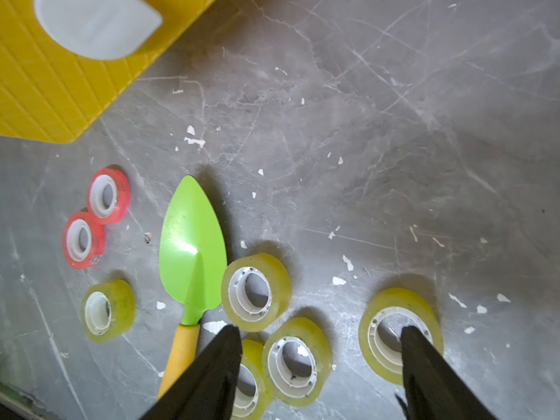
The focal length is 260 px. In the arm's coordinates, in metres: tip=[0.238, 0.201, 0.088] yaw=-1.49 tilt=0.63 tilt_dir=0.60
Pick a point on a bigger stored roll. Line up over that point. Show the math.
Bigger stored roll: at (397, 301)
Spot straight below the gripper: (359, 282)
Gap right in the picture ≈ 0.026 m
Gap up in the picture ≈ -0.005 m
Picture right, in the arm's axes = (cos(yaw), sin(yaw)) = (cos(-1.49), sin(-1.49)) = (0.081, -0.997)
Picture up, in the arm's axes = (-sin(yaw), cos(yaw)) = (0.997, 0.081)
Move = gap right × picture right + gap up × picture up = 0.026 × (0.081, -0.997) + (-0.005) × (0.997, 0.081) = (-0.003, -0.026) m
New position = tip + move = (0.238, 0.201) + (-0.003, -0.026) = (0.235, 0.175) m
Length of the move = √((-0.003)² + (-0.026)²) = 0.026 m
Already lined up (within 0.02 m)? 0.026 ≥ 0.02, so no
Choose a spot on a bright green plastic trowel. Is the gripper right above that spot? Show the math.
Bright green plastic trowel: at (191, 238)
Spot straight below the gripper: (359, 282)
Gap right in the picture ≈ -0.141 m
Gap up in the picture ≈ 0.023 m
Picture right, in the arm's axes = (cos(yaw), sin(yaw)) = (cos(-1.49), sin(-1.49)) = (0.081, -0.997)
Picture up, in the arm's axes = (-sin(yaw), cos(yaw)) = (0.997, 0.081)
Move = gap right × picture right + gap up × picture up = -0.141 × (0.081, -0.997) + 0.023 × (0.997, 0.081) = (0.012, 0.142) m
New position = tip + move = (0.238, 0.201) + (0.012, 0.142) = (0.250, 0.343) m
Length of the move = √(0.012² + 0.142²) = 0.143 m
Lined up (within 0.02 m)? 0.143 ≥ 0.02, so no
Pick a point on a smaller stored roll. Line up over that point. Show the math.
Smaller stored roll: at (108, 301)
Spot straight below the gripper: (359, 282)
Gap right in the picture ≈ -0.223 m
Gap up in the picture ≈ -0.031 m
Picture right, in the arm's axes = (cos(yaw), sin(yaw)) = (cos(-1.49), sin(-1.49)) = (0.081, -0.997)
Picture up, in the arm's axes = (-sin(yaw), cos(yaw)) = (0.997, 0.081)
Move = gap right × picture right + gap up × picture up = -0.223 × (0.081, -0.997) + (-0.031) × (0.997, 0.081) = (-0.049, 0.220) m
New position = tip + move = (0.238, 0.201) + (-0.049, 0.220) = (0.189, 0.421) m
Length of the move = √((-0.049)² + 0.220²) = 0.225 m
Already lined up (within 0.02 m)? 0.225 ≥ 0.02, so no
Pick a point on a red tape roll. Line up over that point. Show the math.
Red tape roll: at (108, 178)
Spot straight below the gripper: (359, 282)
Gap right in the picture ≈ -0.246 m
Gap up in the picture ≈ 0.075 m
Picture right, in the arm's axes = (cos(yaw), sin(yaw)) = (cos(-1.49), sin(-1.49)) = (0.081, -0.997)
Picture up, in the arm's axes = (-sin(yaw), cos(yaw)) = (0.997, 0.081)
Move = gap right × picture right + gap up × picture up = -0.246 × (0.081, -0.997) + 0.075 × (0.997, 0.081) = (0.055, 0.251) m
New position = tip + move = (0.238, 0.201) + (0.055, 0.251) = (0.293, 0.452) m
Length of the move = √(0.055² + 0.251²) = 0.257 m
Already lined up (within 0.02 m)? 0.257 ≥ 0.02, so no
